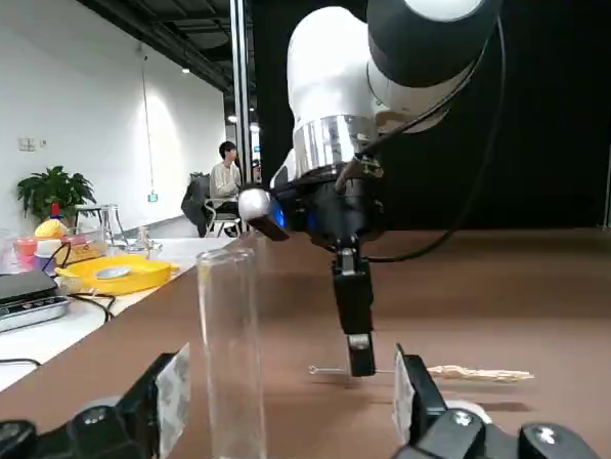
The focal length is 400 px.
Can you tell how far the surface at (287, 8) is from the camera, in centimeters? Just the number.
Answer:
122.9
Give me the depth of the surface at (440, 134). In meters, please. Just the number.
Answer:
1.242
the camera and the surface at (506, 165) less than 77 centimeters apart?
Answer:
No.
